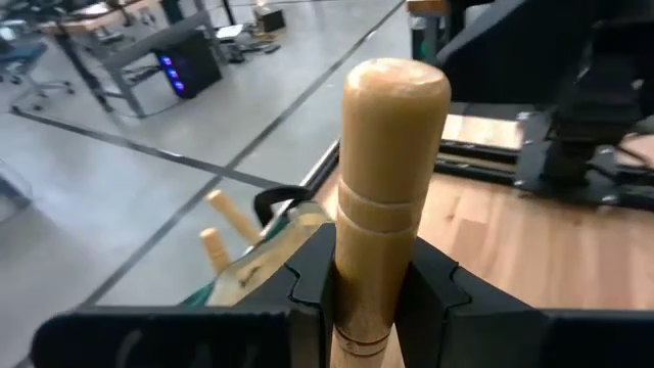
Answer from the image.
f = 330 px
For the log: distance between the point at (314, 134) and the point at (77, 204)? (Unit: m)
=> 1.71
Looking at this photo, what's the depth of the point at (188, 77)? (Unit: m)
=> 3.19
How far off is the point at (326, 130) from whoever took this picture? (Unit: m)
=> 2.37
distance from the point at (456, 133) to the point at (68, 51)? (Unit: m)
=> 3.55
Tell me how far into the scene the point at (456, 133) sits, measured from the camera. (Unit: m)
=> 0.63
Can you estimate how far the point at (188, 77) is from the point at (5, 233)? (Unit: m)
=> 1.88
